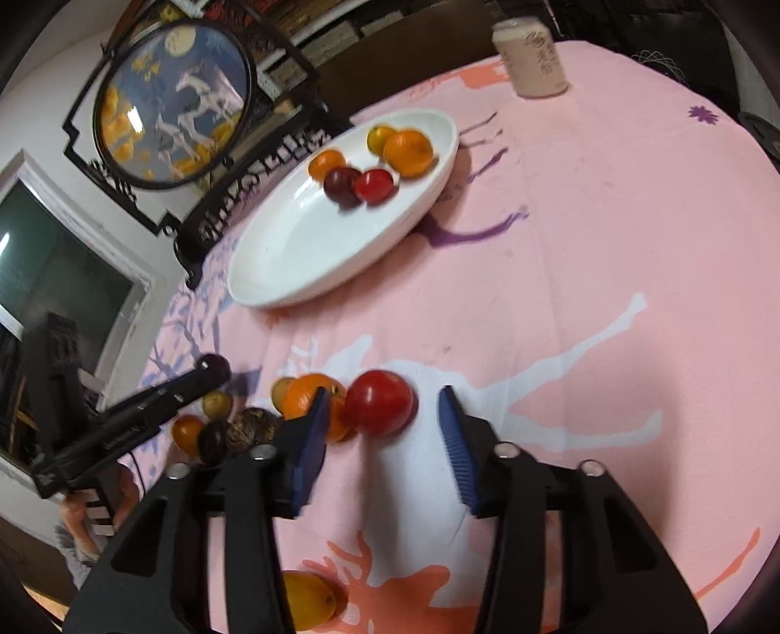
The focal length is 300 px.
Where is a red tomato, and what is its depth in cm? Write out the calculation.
Location: (380, 401)
Edges: (346, 397), (412, 410)
Size in the image = sqrt((412 - 346)^2 + (410 - 397)^2) = 67 px
True size: about 3.0 cm
Depth = focal length * true size / size in the image = 300 * 3.0 / 67 = 13.4 cm
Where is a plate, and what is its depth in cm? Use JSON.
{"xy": [299, 247], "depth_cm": 28.0}
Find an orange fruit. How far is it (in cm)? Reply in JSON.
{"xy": [407, 152], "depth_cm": 20.7}
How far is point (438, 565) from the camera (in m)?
0.091
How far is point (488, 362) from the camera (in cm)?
13.0
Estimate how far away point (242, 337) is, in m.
0.261
